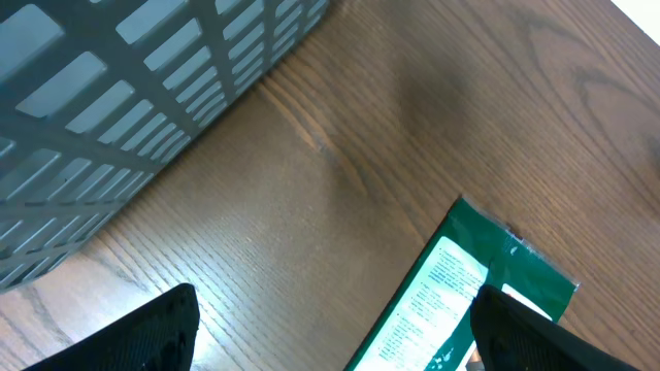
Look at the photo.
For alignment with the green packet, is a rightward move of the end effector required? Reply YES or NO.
YES
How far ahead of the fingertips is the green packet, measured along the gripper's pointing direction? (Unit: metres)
0.174 m
